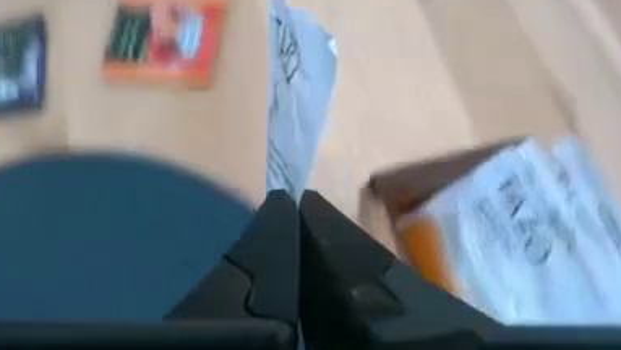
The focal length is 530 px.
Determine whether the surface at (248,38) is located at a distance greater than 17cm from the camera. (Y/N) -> Y
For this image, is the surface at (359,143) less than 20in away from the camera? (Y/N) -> Y
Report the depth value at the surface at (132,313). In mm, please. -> Approximately 284mm
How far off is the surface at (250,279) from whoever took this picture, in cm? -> Approximately 7cm
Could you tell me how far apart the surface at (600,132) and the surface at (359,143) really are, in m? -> Approximately 0.13m
